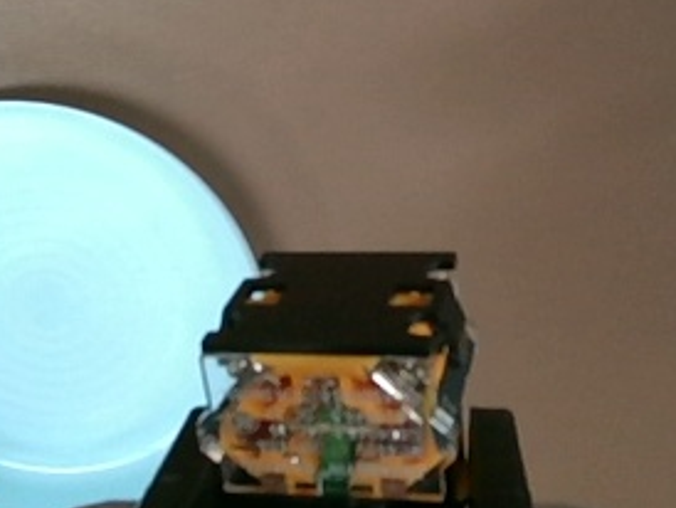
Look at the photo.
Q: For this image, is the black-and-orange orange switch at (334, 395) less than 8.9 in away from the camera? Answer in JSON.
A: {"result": true}
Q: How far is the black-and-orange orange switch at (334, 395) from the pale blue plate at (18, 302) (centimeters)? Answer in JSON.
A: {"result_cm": 30.6}
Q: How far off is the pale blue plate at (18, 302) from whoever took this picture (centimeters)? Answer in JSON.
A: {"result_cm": 40.5}
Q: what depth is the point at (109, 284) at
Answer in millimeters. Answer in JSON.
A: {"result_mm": 401}
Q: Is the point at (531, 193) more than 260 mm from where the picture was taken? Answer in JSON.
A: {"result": true}
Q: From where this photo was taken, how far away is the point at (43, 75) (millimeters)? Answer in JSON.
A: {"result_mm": 373}
